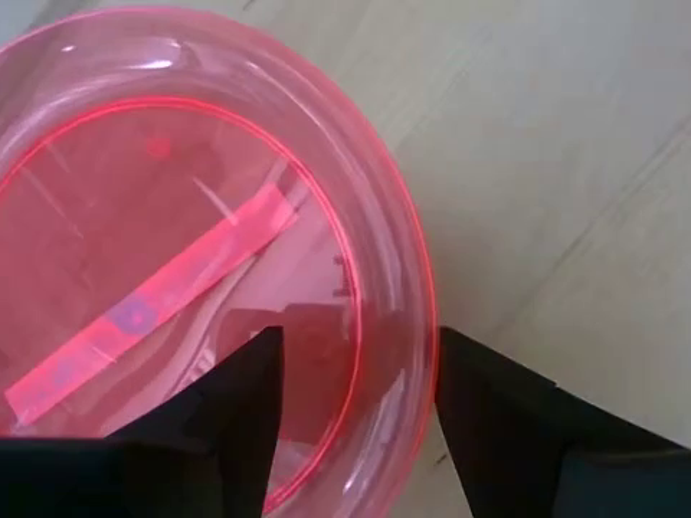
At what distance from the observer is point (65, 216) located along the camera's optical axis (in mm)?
131

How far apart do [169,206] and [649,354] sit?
0.128 meters

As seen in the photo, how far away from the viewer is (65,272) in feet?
0.429

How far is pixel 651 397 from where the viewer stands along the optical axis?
0.114 meters

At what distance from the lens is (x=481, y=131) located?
0.119m

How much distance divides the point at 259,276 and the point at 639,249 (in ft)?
0.307

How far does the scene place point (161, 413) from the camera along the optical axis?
2.46 inches

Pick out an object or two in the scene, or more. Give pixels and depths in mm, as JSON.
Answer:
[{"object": "pink-red plate", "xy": [136, 246], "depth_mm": 128}]

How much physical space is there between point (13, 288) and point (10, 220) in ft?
0.067

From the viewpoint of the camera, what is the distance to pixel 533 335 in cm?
11.7

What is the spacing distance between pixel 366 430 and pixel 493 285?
0.162ft

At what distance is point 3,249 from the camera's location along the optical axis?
0.438 feet

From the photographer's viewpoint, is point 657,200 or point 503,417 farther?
point 657,200

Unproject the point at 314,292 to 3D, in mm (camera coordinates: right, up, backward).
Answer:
(-8, -9, -123)

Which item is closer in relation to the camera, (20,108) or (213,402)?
(213,402)

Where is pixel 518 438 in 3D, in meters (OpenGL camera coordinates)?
(0.025, -0.026, -0.070)

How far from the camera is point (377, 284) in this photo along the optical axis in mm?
121

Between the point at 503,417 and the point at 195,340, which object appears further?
the point at 195,340
